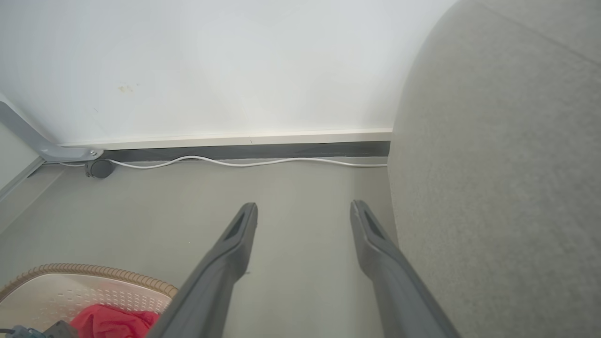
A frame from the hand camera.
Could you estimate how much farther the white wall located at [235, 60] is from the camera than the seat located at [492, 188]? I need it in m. 0.333 m
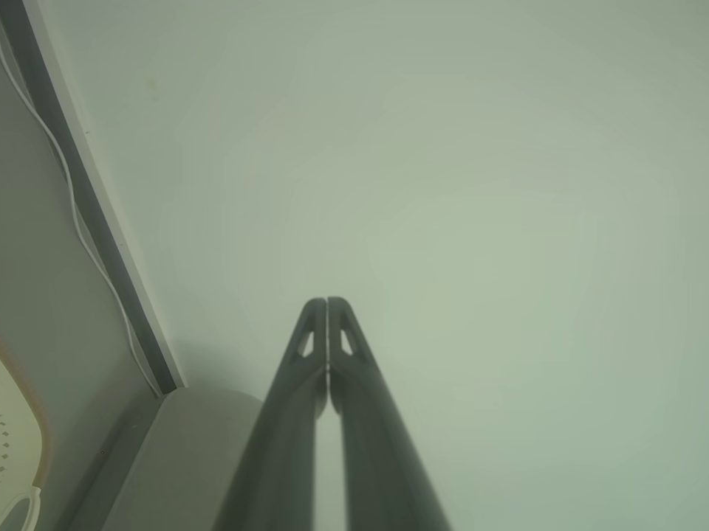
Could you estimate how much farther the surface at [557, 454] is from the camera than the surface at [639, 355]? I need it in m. 0.171 m
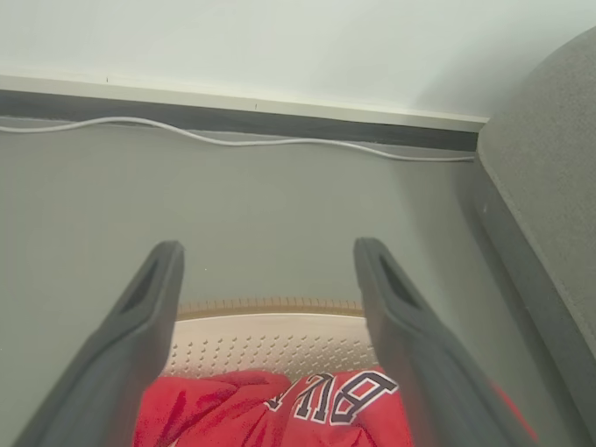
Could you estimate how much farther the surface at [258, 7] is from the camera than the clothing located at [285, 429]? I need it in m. 0.186 m
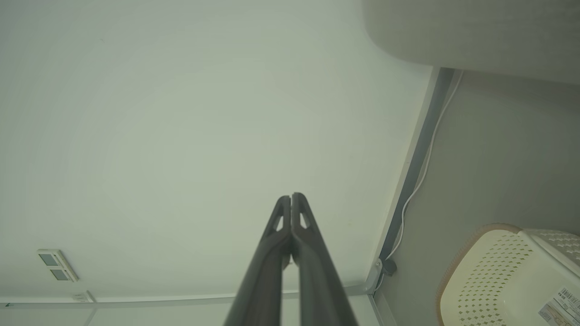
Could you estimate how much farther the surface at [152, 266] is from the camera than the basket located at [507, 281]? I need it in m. 0.432 m
